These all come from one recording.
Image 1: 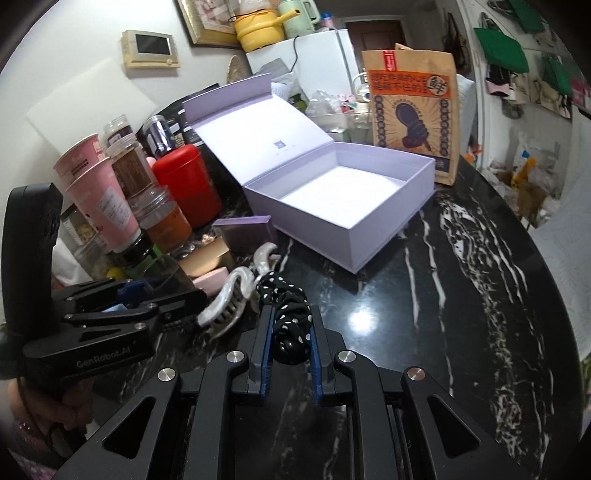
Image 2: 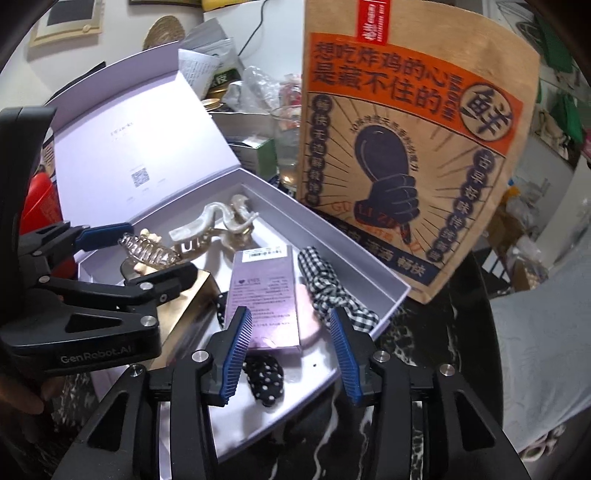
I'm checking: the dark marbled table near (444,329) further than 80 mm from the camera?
yes
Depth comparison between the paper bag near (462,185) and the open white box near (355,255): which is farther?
The open white box is further.
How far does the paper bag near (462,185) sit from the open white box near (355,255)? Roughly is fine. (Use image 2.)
Around 97 mm.
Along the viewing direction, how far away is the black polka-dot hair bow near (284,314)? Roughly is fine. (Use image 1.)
It's 112 mm away.
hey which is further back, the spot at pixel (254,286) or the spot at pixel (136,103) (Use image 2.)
The spot at pixel (136,103) is farther.
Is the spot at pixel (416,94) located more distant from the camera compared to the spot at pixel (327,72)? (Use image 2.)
no
